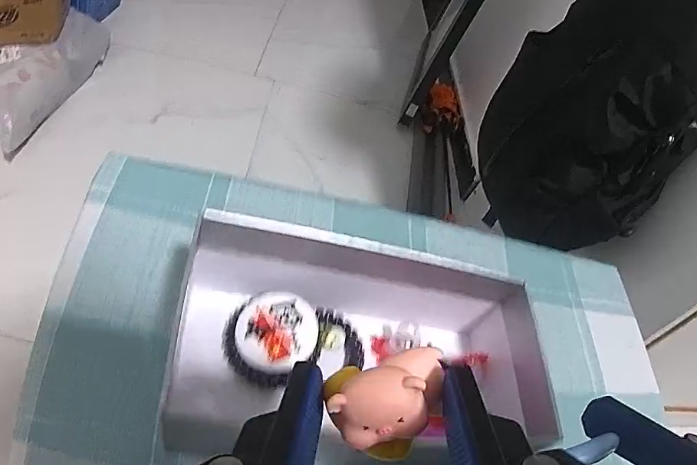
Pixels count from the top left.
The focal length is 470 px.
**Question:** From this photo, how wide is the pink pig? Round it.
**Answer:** 2 cm

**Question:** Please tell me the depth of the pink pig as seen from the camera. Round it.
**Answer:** 11 cm

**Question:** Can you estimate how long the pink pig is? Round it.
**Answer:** 3 cm

